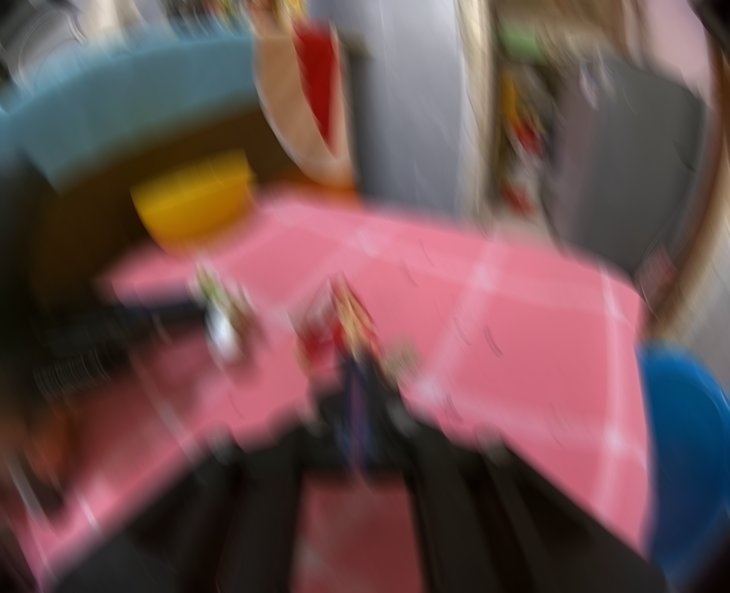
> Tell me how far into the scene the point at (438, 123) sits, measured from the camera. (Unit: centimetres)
The range from the camera to the point at (438, 123) is 52.0 centimeters.
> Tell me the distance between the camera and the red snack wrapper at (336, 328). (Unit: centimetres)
The red snack wrapper at (336, 328) appears at a camera distance of 15.9 centimeters.
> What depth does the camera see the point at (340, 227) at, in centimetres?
From the viewpoint of this photo, the point at (340, 227) is 27.5 centimeters away.
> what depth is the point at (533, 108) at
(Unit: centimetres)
The photo places the point at (533, 108) at a depth of 105.5 centimeters.
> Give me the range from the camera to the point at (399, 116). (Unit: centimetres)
In this image, the depth of the point at (399, 116) is roughly 54.3 centimeters.
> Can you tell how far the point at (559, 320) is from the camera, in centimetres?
The distance between the camera and the point at (559, 320) comes out to 16.0 centimeters.
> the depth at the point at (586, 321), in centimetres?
The range from the camera to the point at (586, 321) is 15.1 centimeters.
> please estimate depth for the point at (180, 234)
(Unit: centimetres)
The point at (180, 234) lies at roughly 23.8 centimeters from the camera.
